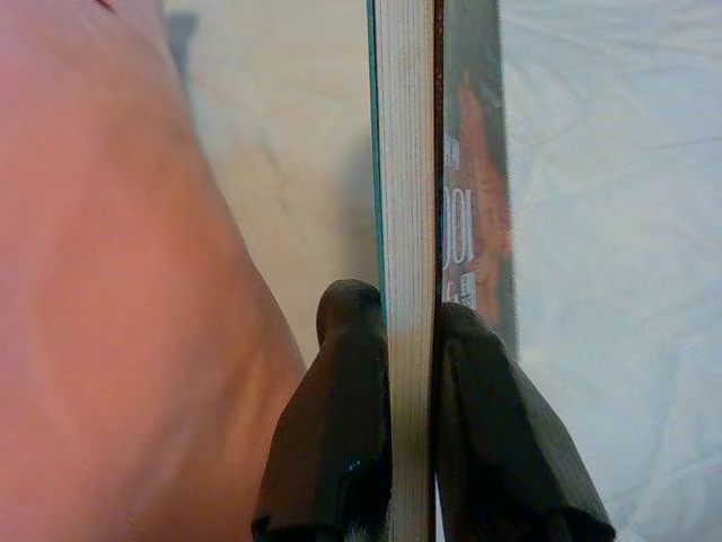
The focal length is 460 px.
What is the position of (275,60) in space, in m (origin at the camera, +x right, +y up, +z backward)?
(-0.060, 0.142, -0.306)

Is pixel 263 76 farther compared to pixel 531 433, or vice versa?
pixel 263 76

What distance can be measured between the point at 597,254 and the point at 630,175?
62 millimetres

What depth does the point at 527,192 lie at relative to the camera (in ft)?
0.82

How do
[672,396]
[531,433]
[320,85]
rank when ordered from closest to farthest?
[531,433] < [672,396] < [320,85]

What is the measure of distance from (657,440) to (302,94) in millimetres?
264

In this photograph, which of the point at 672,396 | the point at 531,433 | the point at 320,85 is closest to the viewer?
the point at 531,433

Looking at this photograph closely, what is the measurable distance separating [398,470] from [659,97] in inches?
12.30

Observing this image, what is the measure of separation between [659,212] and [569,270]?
0.228 feet

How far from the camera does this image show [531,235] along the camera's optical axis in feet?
0.78

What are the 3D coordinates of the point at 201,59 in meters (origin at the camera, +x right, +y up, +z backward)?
(-0.110, 0.144, -0.307)

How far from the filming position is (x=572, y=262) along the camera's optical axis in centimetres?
23.0

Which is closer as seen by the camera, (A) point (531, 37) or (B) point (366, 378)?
(B) point (366, 378)

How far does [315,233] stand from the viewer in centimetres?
22.7

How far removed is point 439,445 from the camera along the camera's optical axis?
0.08m

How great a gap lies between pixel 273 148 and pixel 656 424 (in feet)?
0.77

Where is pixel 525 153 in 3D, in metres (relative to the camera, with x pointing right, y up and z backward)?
(0.092, 0.069, -0.264)

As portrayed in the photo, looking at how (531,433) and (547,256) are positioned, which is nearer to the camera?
(531,433)

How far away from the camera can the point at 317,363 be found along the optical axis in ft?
0.25

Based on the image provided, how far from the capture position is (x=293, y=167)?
25.2cm

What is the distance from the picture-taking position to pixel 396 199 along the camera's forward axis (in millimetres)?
77

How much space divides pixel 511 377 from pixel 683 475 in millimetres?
184

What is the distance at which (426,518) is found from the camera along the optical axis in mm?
82
